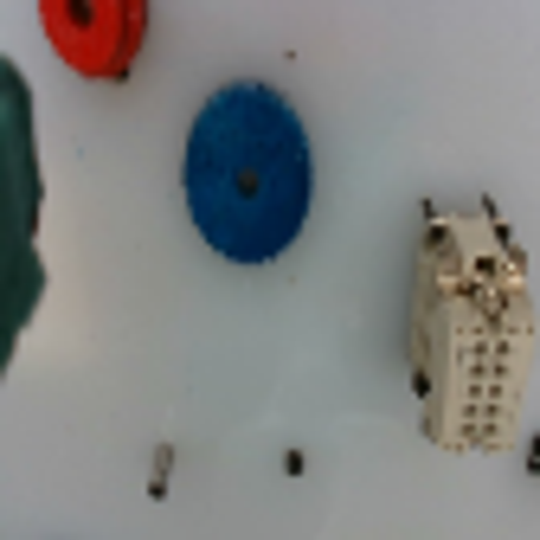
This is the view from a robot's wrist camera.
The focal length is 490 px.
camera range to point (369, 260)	0.322 metres
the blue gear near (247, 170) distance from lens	0.301 metres
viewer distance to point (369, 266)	0.324 metres
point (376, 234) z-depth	0.316 metres
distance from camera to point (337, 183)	0.308 metres
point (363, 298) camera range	0.331 metres
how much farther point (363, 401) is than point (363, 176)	0.048 metres
